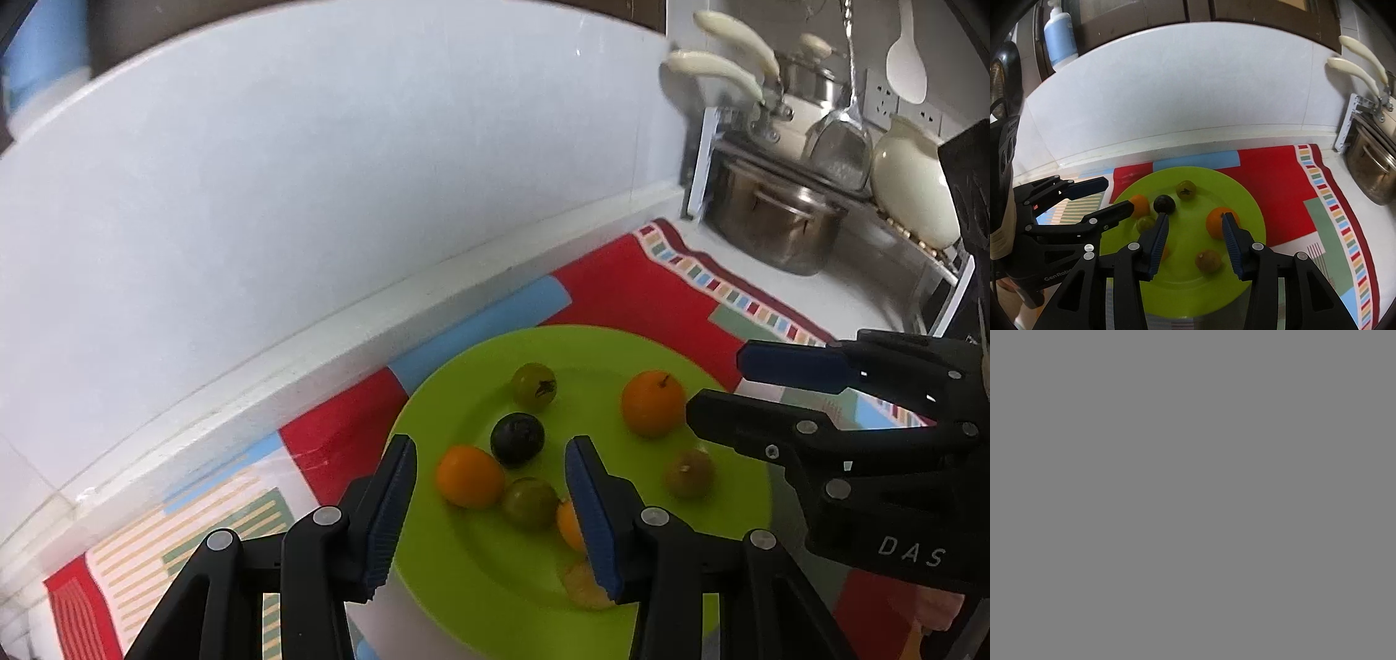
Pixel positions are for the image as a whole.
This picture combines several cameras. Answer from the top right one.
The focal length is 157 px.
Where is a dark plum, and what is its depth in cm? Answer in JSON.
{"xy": [1164, 203], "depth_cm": 20.6}
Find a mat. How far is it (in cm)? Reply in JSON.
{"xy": [1282, 173], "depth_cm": 24.9}
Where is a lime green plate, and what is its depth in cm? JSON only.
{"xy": [1246, 198], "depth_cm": 20.6}
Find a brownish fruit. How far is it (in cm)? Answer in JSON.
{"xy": [1208, 260], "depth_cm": 14.5}
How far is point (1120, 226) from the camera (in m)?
0.199
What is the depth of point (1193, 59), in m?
0.184
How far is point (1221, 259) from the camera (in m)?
0.161
